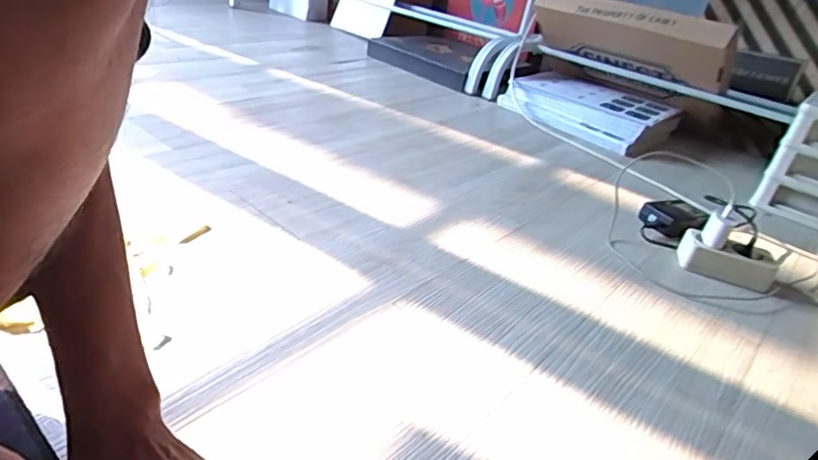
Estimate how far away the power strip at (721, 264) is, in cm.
71.3
